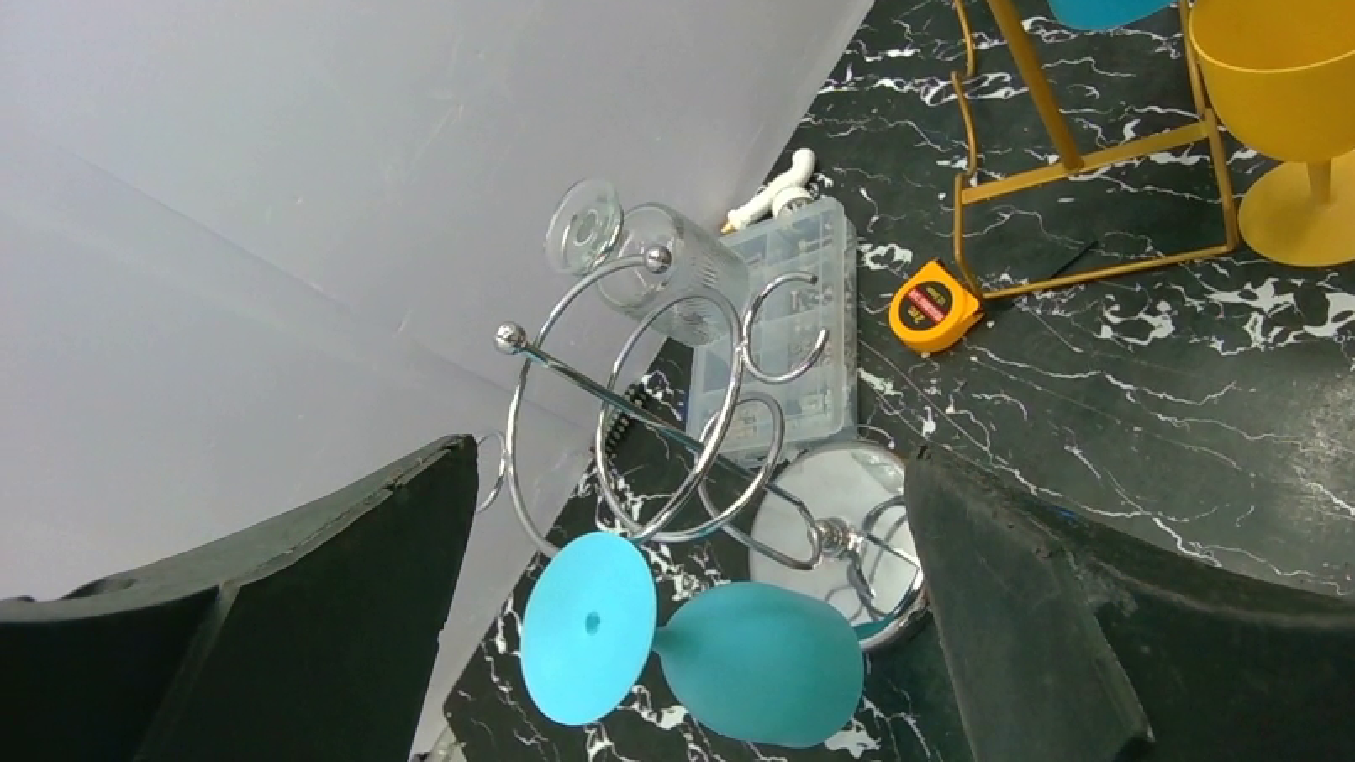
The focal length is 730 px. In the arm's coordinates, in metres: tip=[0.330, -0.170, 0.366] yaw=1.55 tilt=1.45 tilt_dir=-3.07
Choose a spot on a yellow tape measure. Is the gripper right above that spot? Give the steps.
Yellow tape measure: at (933, 303)
Where the gripper would land: (1083, 669)
Offset right in the image ≈ -0.033 m
Offset up in the image ≈ 0.244 m
Image right, in the arm's axes = (cos(yaw), sin(yaw)) = (cos(1.55), sin(1.55)) = (0.021, 1.000)
Image up, in the arm's axes = (-sin(yaw), cos(yaw)) = (-1.000, 0.021)
Move = offset right · image right + offset up · image up = -0.033 · (0.021, 1.000) + 0.244 · (-1.000, 0.021) = (-0.245, -0.028) m
Target = tip + move = (0.330, -0.170) + (-0.245, -0.028) = (0.085, -0.198) m
Distance to move = √((-0.245)² + (-0.028)²) = 0.247 m
Lined up (within 0.02 m)? 0.247 ≥ 0.02, so no
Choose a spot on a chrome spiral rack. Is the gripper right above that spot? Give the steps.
Chrome spiral rack: at (839, 555)
Where the gripper would land: (1083, 669)
Offset right in the image ≈ -0.129 m
Offset up in the image ≈ 0.082 m
Image right, in the arm's axes = (cos(yaw), sin(yaw)) = (cos(1.55), sin(1.55)) = (0.021, 1.000)
Image up, in the arm's axes = (-sin(yaw), cos(yaw)) = (-1.000, 0.021)
Move = offset right · image right + offset up · image up = -0.129 · (0.021, 1.000) + 0.082 · (-1.000, 0.021) = (-0.085, -0.127) m
Target = tip + move = (0.330, -0.170) + (-0.085, -0.127) = (0.245, -0.297) m
Distance to move = √((-0.085)² + (-0.127)²) = 0.153 m
Lined up (within 0.02 m)? 0.153 ≥ 0.02, so no
